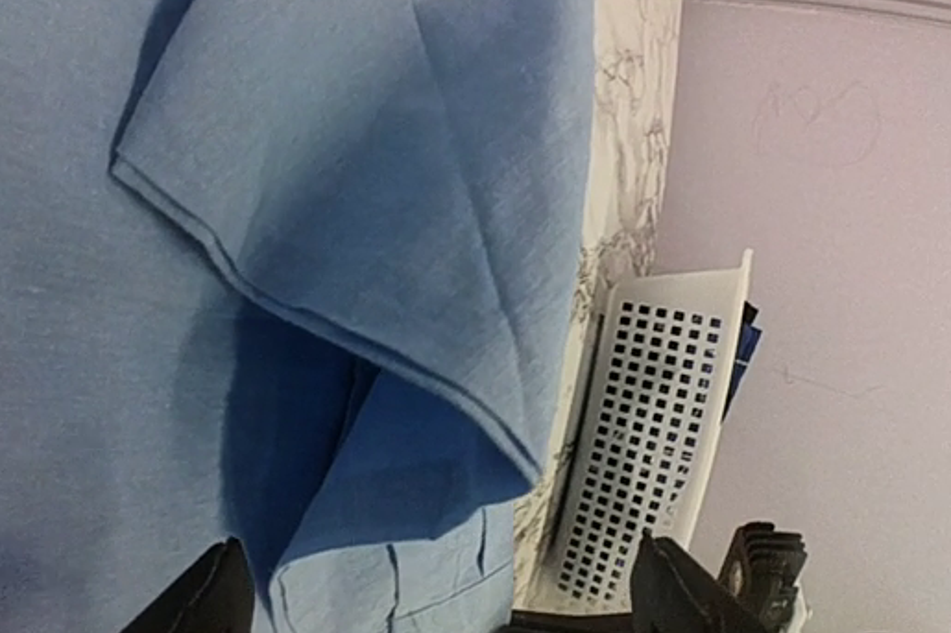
Prompt: One statement says the blue cloth seen at <205, 370> is right of the image centre; another says it is left. Which should be rejected, the second or the first?
Response: The first

Prompt: To find the white basket seen at <660, 371> in a copy of this photo rotated 180 degrees, should you look on the right or left?
Response: Left

